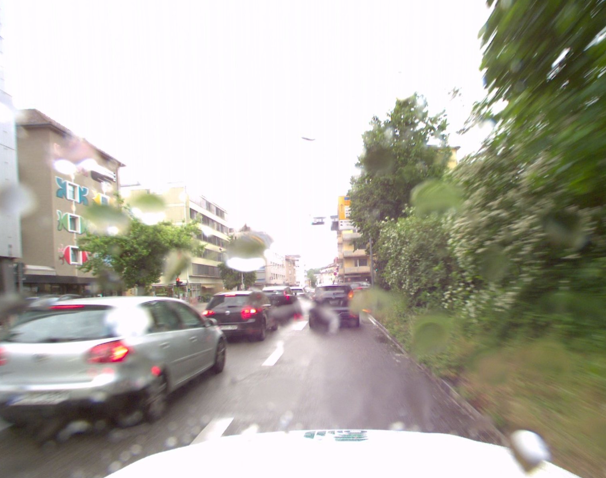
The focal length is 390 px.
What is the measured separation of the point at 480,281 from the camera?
967 centimetres

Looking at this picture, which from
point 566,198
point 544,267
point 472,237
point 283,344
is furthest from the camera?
point 283,344

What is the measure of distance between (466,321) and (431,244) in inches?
106

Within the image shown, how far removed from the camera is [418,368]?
6.57 metres

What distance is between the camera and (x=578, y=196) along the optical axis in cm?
435

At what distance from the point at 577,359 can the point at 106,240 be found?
29654mm

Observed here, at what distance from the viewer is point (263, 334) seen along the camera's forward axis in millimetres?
10845

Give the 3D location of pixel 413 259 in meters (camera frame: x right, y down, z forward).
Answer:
(3.09, 0.61, 10.55)

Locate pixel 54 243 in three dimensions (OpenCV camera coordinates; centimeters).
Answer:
(-2003, 59, 3322)

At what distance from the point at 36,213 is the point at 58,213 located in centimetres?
146

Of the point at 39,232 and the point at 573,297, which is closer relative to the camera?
the point at 573,297

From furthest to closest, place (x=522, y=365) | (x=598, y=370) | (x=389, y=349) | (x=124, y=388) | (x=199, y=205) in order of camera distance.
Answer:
(x=199, y=205)
(x=389, y=349)
(x=522, y=365)
(x=124, y=388)
(x=598, y=370)

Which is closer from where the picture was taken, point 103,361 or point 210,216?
point 103,361

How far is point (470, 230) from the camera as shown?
5.29m

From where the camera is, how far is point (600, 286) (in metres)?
3.99

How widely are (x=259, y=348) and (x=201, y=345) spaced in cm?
357

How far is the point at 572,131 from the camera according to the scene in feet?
7.93

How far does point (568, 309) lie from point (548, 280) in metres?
0.49

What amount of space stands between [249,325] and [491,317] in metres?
6.60

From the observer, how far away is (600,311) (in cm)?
380

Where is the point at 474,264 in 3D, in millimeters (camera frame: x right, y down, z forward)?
(2988, 455, 6529)

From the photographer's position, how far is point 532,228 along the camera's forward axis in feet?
14.5

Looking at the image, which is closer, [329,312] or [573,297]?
[573,297]
